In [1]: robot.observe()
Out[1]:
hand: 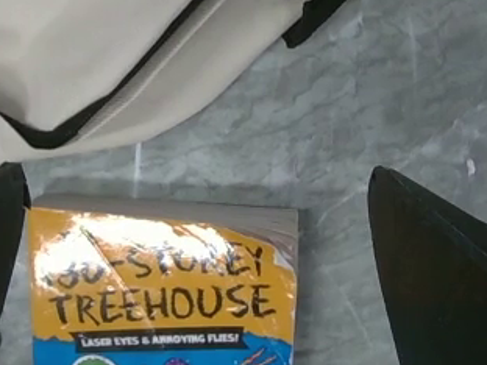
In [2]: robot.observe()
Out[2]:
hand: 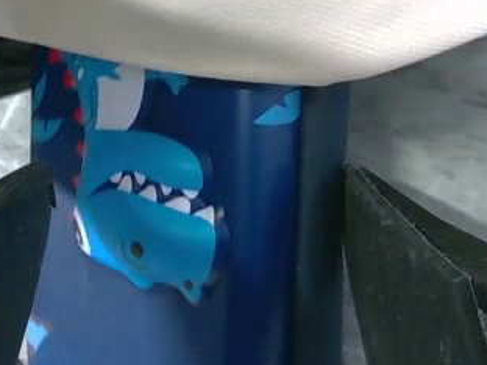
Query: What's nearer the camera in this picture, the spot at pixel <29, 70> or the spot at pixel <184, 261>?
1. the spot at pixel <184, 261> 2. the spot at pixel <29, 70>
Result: 1
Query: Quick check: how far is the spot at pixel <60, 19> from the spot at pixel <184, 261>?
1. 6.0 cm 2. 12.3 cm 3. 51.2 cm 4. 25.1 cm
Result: 1
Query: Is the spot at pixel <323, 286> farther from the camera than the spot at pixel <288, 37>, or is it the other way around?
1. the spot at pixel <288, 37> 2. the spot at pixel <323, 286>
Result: 2
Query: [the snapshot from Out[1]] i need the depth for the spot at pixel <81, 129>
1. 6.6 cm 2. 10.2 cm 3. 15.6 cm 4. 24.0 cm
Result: 4
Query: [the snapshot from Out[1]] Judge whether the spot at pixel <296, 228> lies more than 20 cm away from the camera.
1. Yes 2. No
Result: 1
